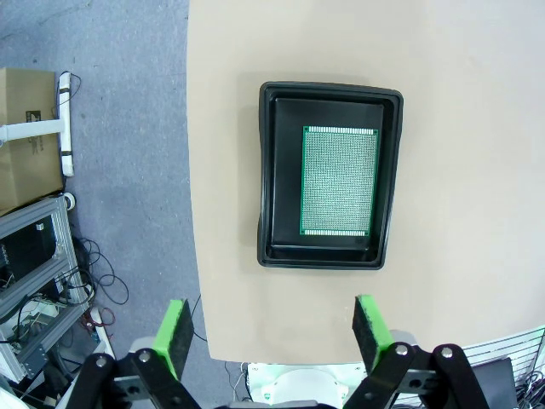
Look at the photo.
### Need the farther of the filled tray at <272, 170> and the spot at pixel <136, 211> from the camera.
The spot at pixel <136, 211>.

### Please tell me the depth of the spot at pixel <152, 107> as seen from the camera.
1176 millimeters, roughly.

### 470 millimeters — is the spot at pixel <345, 133> closer than that to the camera? (Y/N)
Y

### What's the 3D distance the filled tray at <272, 170> to the spot at pixel <345, 133>?
It comes to 85 millimeters.

### How far back from the lens is the spot at pixel <504, 69>?
Roughly 281 millimeters.

### which is nearer, the spot at pixel <512, 162> or the spot at pixel <67, 229>
the spot at pixel <512, 162>

### Compute the depth of the spot at pixel <45, 330> in camera coordinates.
Estimated at 1064 millimeters.

